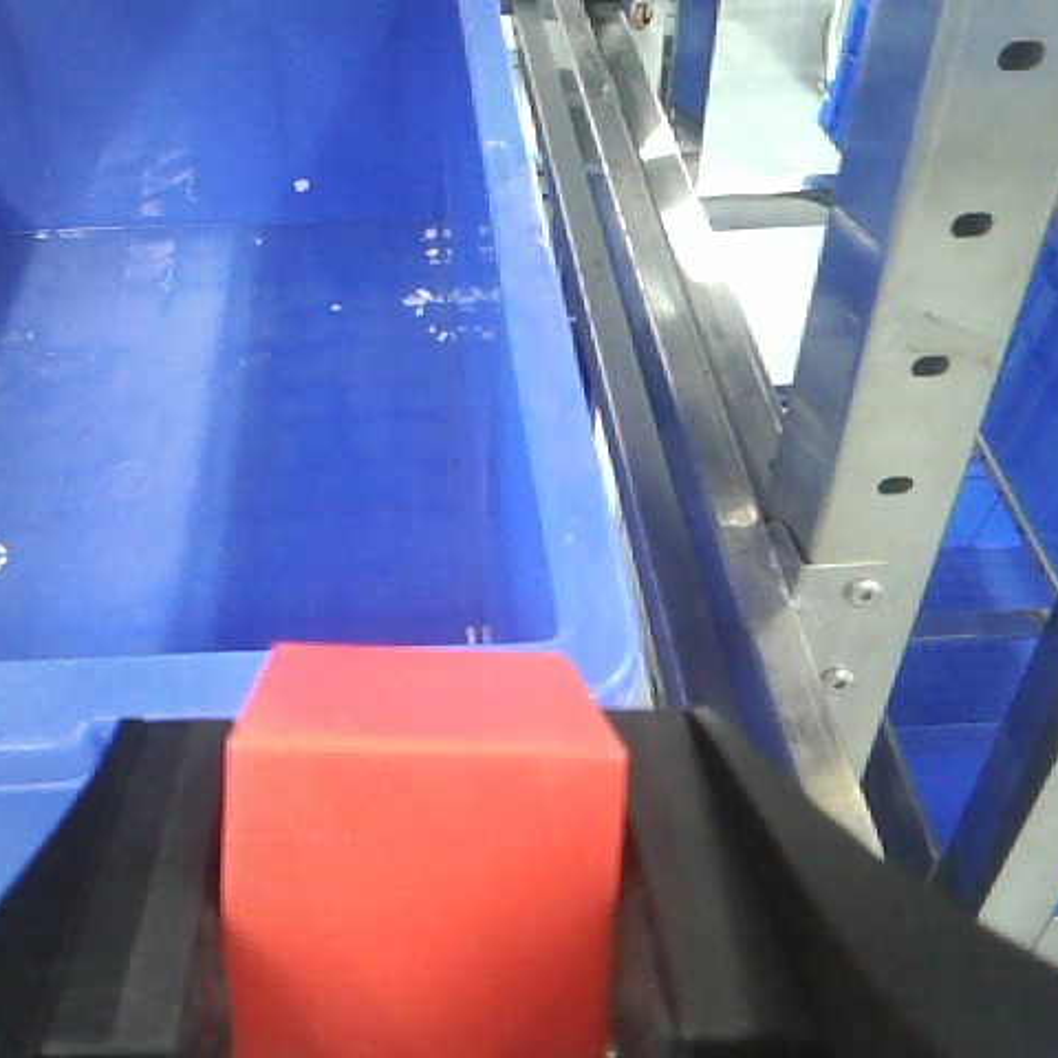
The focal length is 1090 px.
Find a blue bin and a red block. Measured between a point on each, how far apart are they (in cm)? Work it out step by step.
Blue bin: pixel (139, 353), depth ~ 58.0 cm
Red block: pixel (424, 838), depth ~ 8.7 cm
Difference in the image plane ~ 17.6 cm
Depth difference = 58.0 - 8.7 = 49.3 cm
Total distance = sqrt(difference in the image plane**2 + depth difference**2) = sqrt(17.6**2 + 49.3**2) = 52.3 cm
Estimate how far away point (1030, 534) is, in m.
0.811
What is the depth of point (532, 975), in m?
0.088
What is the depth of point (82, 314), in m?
0.604
